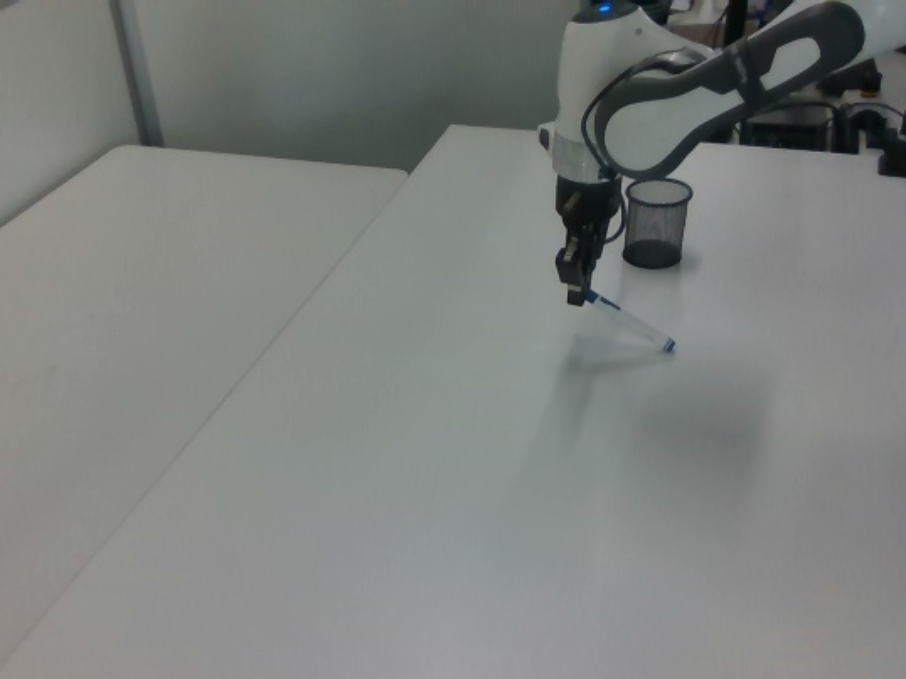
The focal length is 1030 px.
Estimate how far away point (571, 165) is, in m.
1.142
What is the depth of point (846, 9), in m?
0.877
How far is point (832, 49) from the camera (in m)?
0.891
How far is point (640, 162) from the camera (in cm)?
100.4
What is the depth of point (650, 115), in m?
0.976
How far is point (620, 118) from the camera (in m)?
0.991
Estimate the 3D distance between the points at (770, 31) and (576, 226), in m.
0.328
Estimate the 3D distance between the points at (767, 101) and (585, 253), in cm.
32.0
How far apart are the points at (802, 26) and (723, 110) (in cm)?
9.6
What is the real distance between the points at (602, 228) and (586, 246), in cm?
3.4
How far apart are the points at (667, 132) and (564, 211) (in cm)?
22.4
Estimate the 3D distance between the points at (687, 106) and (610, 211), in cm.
22.7
